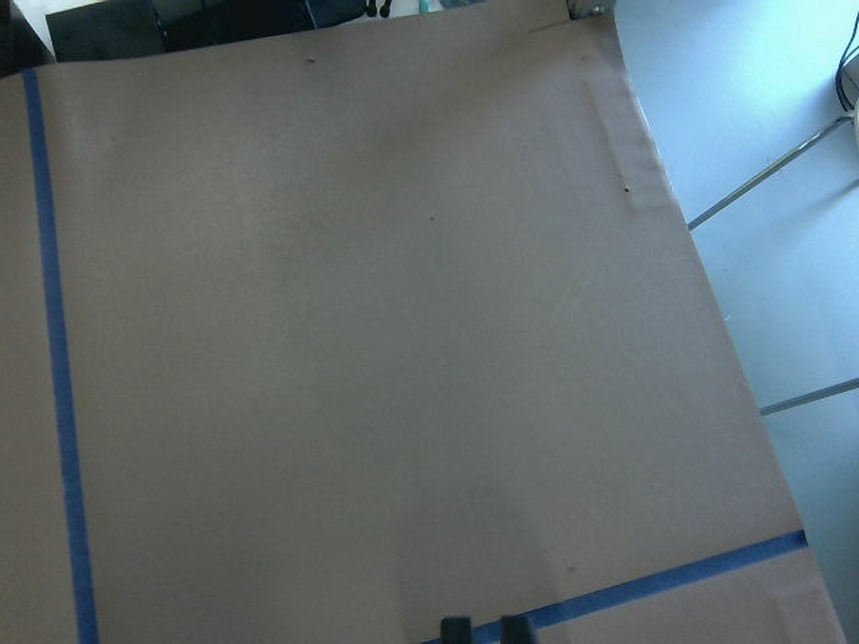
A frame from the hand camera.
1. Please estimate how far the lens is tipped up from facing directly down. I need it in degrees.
16°
